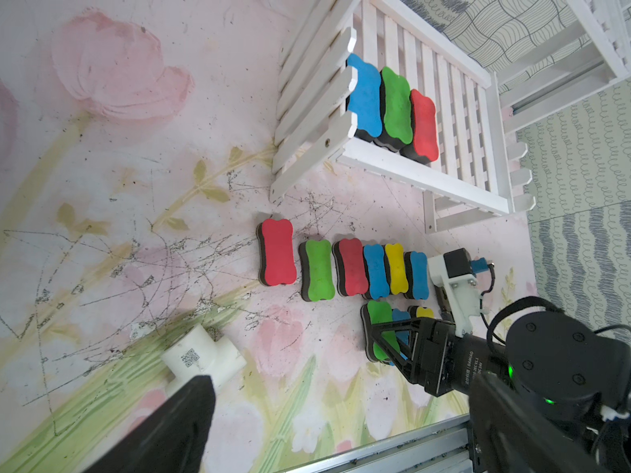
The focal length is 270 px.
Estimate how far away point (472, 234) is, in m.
0.57
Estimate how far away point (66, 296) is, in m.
0.22
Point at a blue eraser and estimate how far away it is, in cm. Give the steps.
Location: (364, 95)
Edges: (363, 60), (364, 131)
Span in the image = √((364 - 363)² + (131 - 60)²) = 71 px
True span ≈ 6.7 cm
Distance from the camera = focal length · true span / span in the image = 270 · 6.7 / 71 = 25.5 cm
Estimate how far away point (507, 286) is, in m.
0.61
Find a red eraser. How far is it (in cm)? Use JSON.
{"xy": [424, 121], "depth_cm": 27.9}
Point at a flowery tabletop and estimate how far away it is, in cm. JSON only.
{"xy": [106, 252], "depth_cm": 24.2}
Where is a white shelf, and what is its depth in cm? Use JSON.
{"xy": [421, 182], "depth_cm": 27.7}
